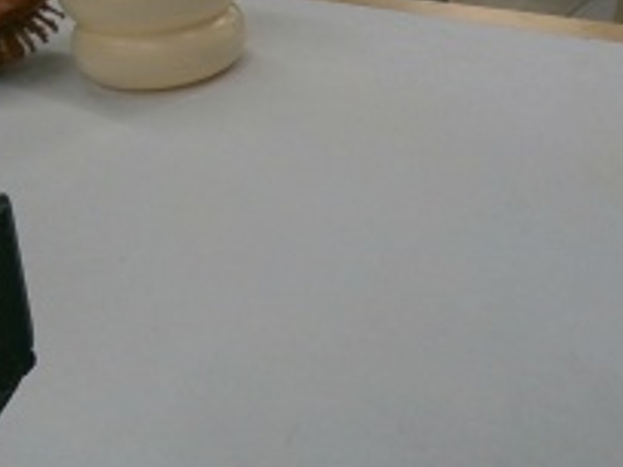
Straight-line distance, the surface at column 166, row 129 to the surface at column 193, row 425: 19.0 centimeters.
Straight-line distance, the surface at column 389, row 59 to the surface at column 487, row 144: 12.1 centimeters.
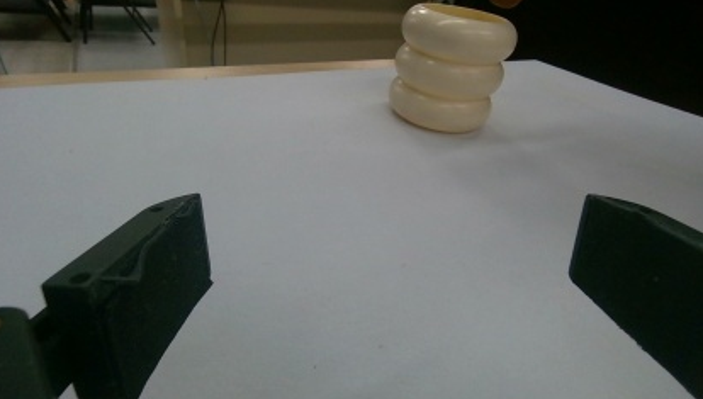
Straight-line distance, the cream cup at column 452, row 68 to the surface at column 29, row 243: 31.5 centimeters.
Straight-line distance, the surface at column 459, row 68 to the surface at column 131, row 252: 31.3 centimeters.
